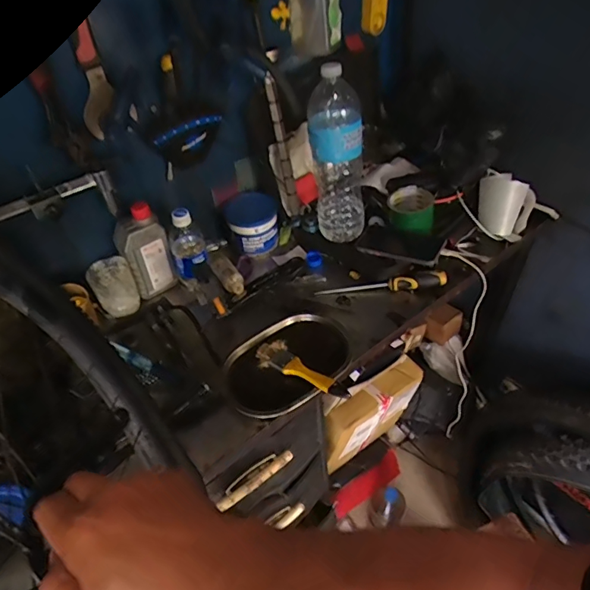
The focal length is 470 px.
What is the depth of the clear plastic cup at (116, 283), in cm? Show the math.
Opposite edges: (101, 259), (123, 317)
Real size parallel to the image plane ~ 11.1 cm
Size in pixels = sqrt((123 - 101)**2 + (317 - 259)**2) = 62 px
Depth = focal length * real size / size in pixels = 470 * 11.1 / 62 = 84.1 cm
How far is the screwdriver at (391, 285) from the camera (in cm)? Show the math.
Opposite edges: (315, 295), (446, 273)
Real size parallel to the image plane ~ 24.3 cm
Size in pixels = sqrt((446 - 315)**2 + (295 - 273)**2) = 133 px
Depth = focal length * real size / size in pixels = 470 * 24.3 / 133 = 85.9 cm
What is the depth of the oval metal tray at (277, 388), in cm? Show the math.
Opposite edges: (231, 400), (340, 328)
Real size parallel to the image plane ~ 20.8 cm
Size in pixels = sqrt((340 - 231)**2 + (400 - 328)**2) = 131 px
Depth = focal length * real size / size in pixels = 470 * 20.8 / 131 = 74.6 cm
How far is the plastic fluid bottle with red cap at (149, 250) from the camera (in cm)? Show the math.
Opposite edges: (130, 207), (171, 288)
Real size parallel to the image plane ~ 16.5 cm
Size in pixels = sqrt((171 - 130)**2 + (288 - 207)**2) = 91 px
Depth = focal length * real size / size in pixels = 470 * 16.5 / 91 = 85.2 cm
